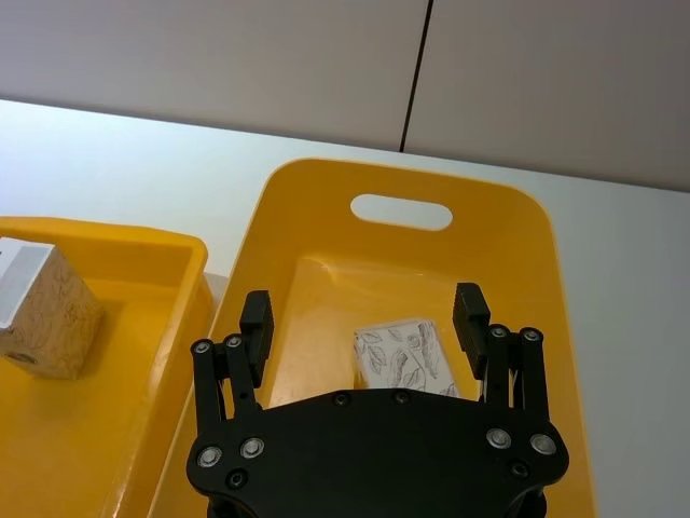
how far away is the spot at pixel column 398, row 340 from the deep yellow basket at column 507, row 205
(Unit: millimeters) Answer: approximately 126 mm
Is the spot at pixel column 649, row 281 nearer to the camera than the spot at pixel column 267, row 260, or the other way round? Answer: the spot at pixel column 267, row 260
I'd like the distance from the camera to the spot at pixel column 637, row 111. (Unit: millimeters) Answer: approximately 372 mm
Work out how far the deep yellow basket at column 507, row 205 is from the camera's viewpoint. (Unit: millimeters) Answer: approximately 308 mm
I'd like the distance from the camera to the spot at pixel column 35, row 202. (Unit: millimeters) Answer: approximately 406 mm
What's nearer the camera in this picture, the spot at pixel column 540, row 153 or the spot at pixel column 398, row 340? Answer: the spot at pixel column 398, row 340
